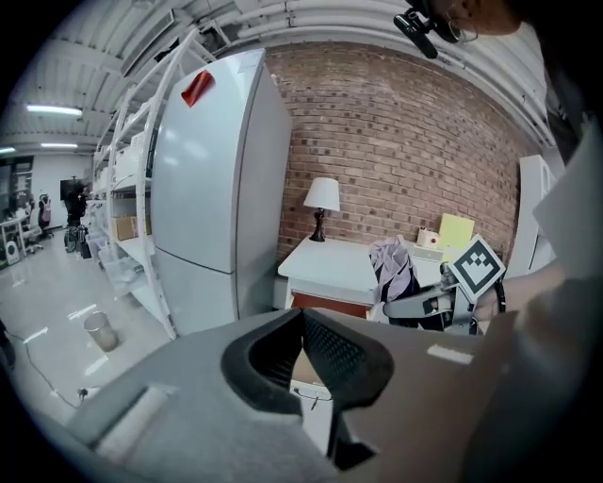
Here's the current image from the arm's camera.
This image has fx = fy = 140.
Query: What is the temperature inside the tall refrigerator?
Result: The photo can't tell how cold it is inside the refrigerator.
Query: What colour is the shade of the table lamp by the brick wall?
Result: White
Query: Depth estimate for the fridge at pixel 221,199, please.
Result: 15.7 in.
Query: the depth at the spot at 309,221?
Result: 38.8 in.
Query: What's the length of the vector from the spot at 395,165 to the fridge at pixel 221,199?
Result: 40.6 in.
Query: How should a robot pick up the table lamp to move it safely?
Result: Grip its dark stem, keeping it upright
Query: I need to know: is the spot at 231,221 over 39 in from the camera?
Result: No.
